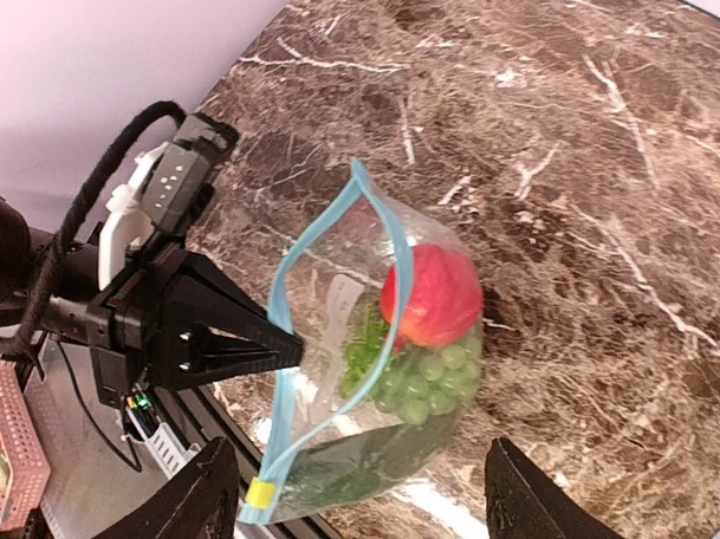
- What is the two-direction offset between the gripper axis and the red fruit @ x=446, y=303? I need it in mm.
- 55 mm right and 54 mm down
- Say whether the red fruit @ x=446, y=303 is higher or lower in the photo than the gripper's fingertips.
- higher
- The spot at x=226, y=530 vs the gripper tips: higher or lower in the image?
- lower
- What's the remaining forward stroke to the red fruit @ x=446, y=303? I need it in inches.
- 6.3 in
